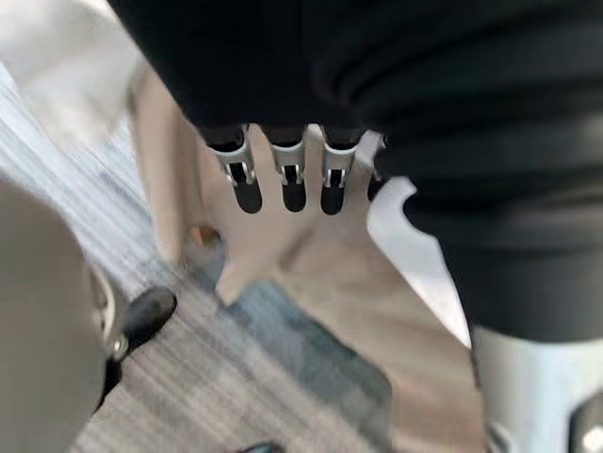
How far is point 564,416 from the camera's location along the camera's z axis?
61 millimetres

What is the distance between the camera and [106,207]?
571 mm

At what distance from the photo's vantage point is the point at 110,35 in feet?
0.55

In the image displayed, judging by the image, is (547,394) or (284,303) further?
(284,303)

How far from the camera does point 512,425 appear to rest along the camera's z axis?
6.5 cm

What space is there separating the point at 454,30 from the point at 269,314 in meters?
0.59

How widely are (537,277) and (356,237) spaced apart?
0.16 m

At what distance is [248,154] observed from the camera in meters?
0.13

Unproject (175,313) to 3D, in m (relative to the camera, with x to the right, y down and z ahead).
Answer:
(-0.264, 0.154, 0.563)

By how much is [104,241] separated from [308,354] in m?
0.47

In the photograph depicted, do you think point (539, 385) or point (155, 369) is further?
point (155, 369)

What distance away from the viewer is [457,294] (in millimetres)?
71

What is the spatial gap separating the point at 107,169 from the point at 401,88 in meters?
0.69

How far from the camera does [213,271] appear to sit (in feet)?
1.93

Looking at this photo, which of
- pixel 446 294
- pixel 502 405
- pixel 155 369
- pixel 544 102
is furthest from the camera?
pixel 155 369

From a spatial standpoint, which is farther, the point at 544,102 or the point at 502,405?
the point at 502,405

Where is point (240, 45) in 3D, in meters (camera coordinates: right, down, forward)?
(-0.015, -0.041, 0.062)

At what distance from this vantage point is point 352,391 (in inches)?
23.77

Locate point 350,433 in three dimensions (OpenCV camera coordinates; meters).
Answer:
(0.086, 0.408, 0.590)

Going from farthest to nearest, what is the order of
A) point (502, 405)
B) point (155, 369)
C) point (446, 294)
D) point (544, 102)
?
1. point (155, 369)
2. point (446, 294)
3. point (502, 405)
4. point (544, 102)

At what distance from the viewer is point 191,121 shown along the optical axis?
9.3cm

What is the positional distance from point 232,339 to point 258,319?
0.207 feet

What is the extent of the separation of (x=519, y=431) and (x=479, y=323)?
26mm
